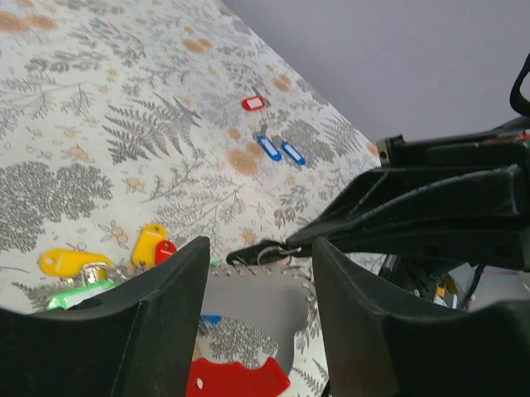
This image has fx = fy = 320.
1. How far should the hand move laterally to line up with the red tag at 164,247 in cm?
left 8.7
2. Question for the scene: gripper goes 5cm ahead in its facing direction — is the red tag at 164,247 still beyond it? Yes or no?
yes
